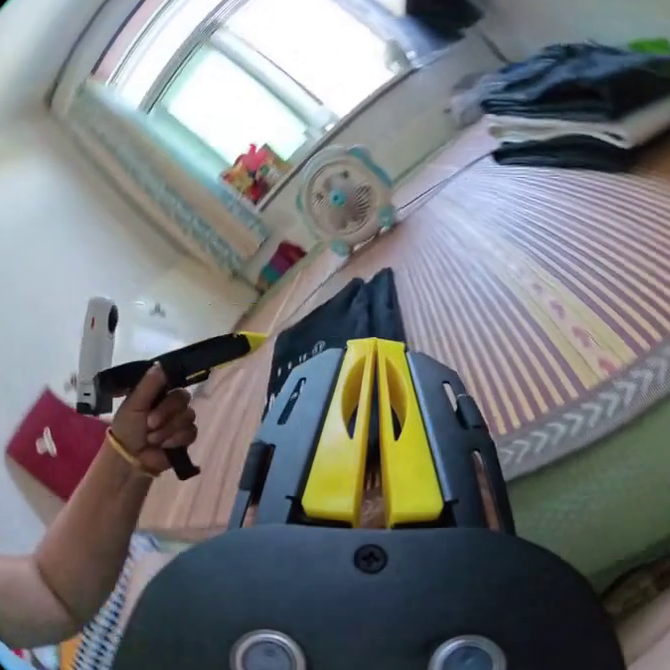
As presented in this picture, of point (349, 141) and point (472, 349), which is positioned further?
point (349, 141)

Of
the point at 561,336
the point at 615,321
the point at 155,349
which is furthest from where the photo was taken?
the point at 155,349

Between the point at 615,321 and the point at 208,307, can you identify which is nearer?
the point at 615,321

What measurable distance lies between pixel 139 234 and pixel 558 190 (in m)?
3.601

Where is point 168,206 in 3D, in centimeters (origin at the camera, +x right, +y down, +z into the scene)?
(-180.5, -135.1, 256.1)

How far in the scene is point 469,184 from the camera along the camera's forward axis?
2.558 feet

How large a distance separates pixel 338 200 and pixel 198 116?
2.820 m

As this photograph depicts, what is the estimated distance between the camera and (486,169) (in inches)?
29.90

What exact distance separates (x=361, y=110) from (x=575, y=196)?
2.514m

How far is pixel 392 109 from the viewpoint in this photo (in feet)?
6.677

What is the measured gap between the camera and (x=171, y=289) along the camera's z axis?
98.90 inches

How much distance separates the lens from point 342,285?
1.082 meters

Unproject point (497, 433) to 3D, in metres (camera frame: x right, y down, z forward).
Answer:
(0.177, 0.109, 0.263)

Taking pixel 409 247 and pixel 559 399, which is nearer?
pixel 559 399

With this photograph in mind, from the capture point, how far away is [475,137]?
3.892ft

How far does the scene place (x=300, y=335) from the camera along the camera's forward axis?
81.4cm

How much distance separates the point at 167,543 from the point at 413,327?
44.60 inches

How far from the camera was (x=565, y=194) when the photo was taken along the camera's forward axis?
1.242 feet

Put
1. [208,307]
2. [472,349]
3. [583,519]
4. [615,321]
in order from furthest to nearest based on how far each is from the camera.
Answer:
1. [208,307]
2. [472,349]
3. [615,321]
4. [583,519]

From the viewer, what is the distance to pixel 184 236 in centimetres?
275.5

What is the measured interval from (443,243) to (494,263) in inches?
9.31

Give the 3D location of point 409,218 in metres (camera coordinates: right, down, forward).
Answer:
(0.288, -0.472, 1.047)

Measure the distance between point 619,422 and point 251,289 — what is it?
11.171 feet
